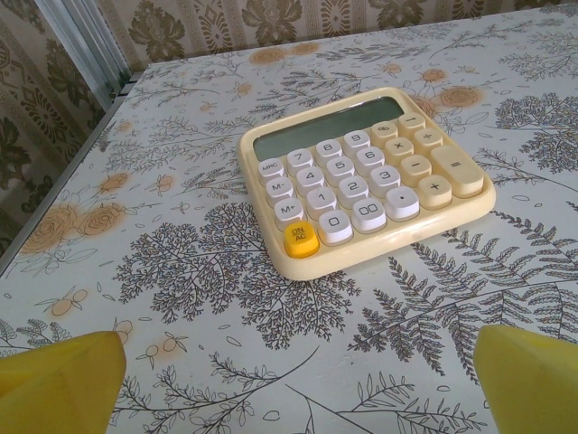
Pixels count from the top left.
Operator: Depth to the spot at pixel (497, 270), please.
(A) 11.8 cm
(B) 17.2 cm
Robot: (B)
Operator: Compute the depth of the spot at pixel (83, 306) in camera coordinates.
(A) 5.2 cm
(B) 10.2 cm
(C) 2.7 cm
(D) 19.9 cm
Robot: (D)
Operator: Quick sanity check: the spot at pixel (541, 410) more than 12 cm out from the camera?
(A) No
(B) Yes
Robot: (A)
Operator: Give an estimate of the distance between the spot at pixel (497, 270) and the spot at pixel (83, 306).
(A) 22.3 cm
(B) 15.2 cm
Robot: (A)
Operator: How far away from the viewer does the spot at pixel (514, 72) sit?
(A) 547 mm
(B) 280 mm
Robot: (B)
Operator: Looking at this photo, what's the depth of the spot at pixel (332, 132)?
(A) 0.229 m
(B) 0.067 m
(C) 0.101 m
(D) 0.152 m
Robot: (A)
